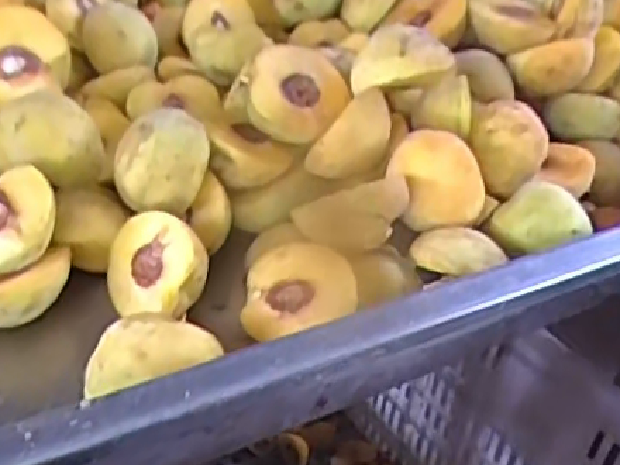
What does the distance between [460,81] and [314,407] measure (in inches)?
8.70

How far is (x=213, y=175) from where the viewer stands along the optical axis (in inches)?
18.60

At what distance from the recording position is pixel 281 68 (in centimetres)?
49.8

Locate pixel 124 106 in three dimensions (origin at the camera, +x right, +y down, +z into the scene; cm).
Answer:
(-12.8, -8.7, 55.1)

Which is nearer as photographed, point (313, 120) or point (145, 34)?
point (313, 120)

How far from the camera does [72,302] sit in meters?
0.45

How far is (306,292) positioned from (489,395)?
1.106 feet

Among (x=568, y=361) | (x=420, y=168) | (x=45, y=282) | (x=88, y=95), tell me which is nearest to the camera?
(x=45, y=282)

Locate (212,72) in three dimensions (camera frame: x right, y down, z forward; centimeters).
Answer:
(-7.1, -11.6, 57.9)

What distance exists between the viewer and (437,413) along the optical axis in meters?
0.75

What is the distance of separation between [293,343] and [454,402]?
1.280ft

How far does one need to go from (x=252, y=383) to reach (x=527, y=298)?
0.17 meters

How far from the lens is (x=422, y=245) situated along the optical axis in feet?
1.48

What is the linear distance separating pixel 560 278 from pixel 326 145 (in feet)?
0.48

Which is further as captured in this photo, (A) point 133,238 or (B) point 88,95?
(B) point 88,95

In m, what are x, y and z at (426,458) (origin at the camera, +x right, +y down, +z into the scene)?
(0.115, 0.224, 0.803)

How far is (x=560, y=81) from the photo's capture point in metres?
0.60

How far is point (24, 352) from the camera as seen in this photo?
0.44 metres

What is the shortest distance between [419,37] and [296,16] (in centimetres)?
20.5

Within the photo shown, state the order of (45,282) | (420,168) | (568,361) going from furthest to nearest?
(568,361) > (420,168) > (45,282)

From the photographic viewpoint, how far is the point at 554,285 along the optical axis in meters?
0.44

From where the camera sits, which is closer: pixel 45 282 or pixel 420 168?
pixel 45 282

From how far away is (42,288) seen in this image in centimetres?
41.5
